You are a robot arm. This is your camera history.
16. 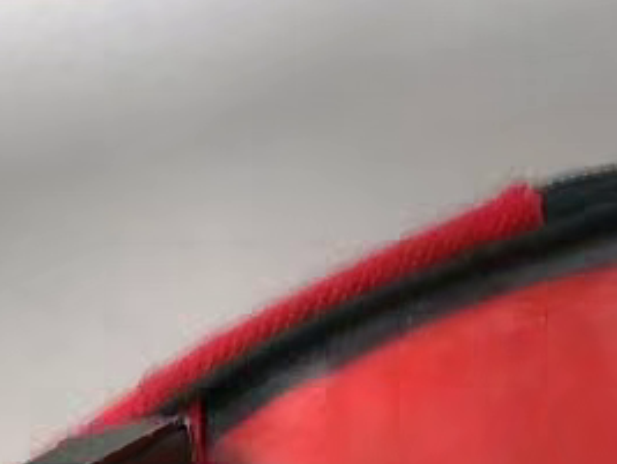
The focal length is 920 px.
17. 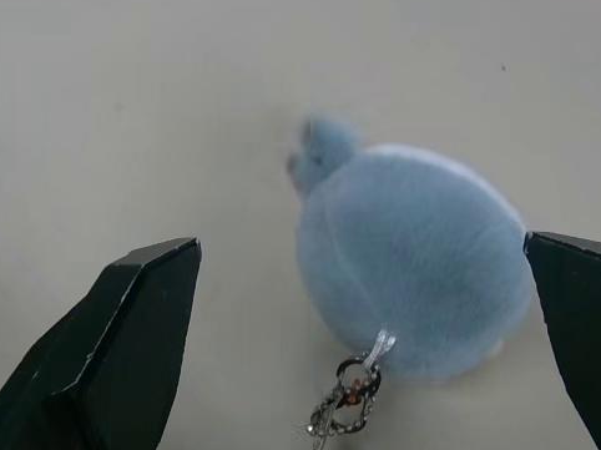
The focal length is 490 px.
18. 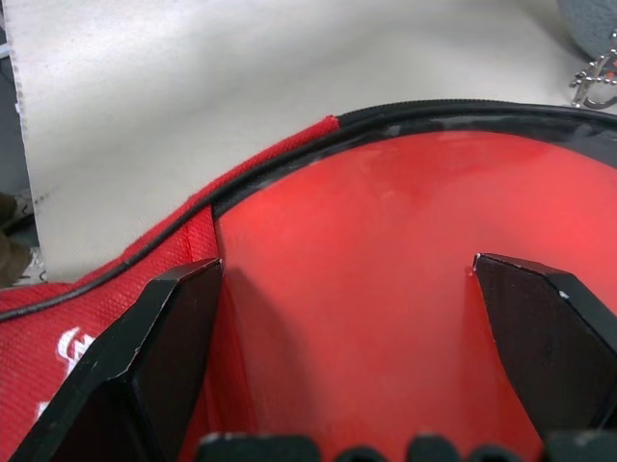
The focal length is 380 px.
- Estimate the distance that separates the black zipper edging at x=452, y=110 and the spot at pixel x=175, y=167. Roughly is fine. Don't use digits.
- Ten centimetres
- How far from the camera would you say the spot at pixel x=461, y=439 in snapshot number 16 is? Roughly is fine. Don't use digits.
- Ten centimetres
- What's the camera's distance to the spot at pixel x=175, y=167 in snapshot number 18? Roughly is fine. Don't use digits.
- Fourteen centimetres
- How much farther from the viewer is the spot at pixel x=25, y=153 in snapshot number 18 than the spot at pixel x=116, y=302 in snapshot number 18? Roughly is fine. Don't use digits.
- Five centimetres
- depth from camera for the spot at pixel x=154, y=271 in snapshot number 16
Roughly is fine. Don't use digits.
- Fourteen centimetres
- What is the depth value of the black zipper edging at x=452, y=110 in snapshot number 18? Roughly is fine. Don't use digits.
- Thirteen centimetres
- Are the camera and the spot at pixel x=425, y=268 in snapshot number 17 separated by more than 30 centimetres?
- No
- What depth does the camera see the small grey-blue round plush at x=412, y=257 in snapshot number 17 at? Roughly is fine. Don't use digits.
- Fourteen centimetres
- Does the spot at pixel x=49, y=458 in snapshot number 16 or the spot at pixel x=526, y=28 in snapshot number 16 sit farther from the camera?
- The spot at pixel x=526, y=28 in snapshot number 16
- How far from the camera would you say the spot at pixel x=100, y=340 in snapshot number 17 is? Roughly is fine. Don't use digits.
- Seven centimetres
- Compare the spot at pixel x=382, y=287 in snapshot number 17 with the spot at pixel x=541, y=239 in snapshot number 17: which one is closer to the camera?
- The spot at pixel x=541, y=239 in snapshot number 17
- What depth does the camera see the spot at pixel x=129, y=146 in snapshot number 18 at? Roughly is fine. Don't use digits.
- Fifteen centimetres
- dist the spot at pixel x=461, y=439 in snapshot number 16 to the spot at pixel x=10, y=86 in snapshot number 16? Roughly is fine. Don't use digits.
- Twelve centimetres
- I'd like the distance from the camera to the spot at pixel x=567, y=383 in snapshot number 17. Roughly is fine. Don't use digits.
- Nine centimetres
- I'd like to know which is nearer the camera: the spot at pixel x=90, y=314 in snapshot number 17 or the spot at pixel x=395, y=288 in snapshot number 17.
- The spot at pixel x=90, y=314 in snapshot number 17
